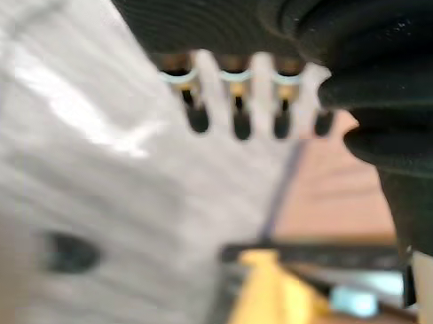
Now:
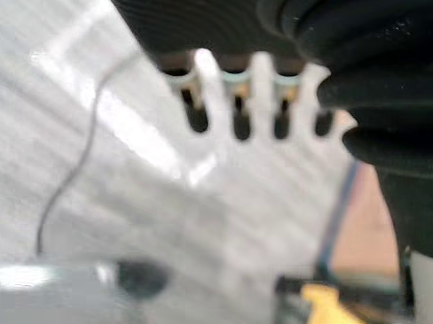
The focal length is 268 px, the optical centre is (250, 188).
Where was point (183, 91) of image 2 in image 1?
on the gripper
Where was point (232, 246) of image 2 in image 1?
[173, 217]
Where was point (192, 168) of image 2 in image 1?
[127, 134]
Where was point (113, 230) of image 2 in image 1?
[31, 197]
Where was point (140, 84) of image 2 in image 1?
[62, 39]
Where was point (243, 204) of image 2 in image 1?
[185, 175]
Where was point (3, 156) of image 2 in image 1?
out of view
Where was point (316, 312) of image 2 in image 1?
[255, 274]
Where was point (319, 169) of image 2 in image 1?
[266, 143]
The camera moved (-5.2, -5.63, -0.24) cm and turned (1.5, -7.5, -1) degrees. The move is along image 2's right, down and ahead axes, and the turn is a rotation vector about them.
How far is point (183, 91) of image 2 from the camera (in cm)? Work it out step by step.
Same point in image 1: it moves with the camera, so can't triangulate
Estimated depth ≈ 13.4 cm
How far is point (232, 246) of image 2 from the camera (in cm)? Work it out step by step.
Same point in image 1: (173, 217)
Lens distortion: small
Without the rotation = (173, 217) rotated by (-1.5, 7.5, 1) degrees = (209, 222)
Shift in y = 222 − 246 = -24 px
Pixels from centre = 222 − 188 = 34 px
Depth = (focal length × move down − pixels from centre × move ahead) ÷ shift = (268 × (-5.63) − 34 × (-0.24)) ÷ (-24) = (-1508.84 − (-8.16)) ÷ (-24) = -1500.68 ÷ (-24) = 62.5 cm
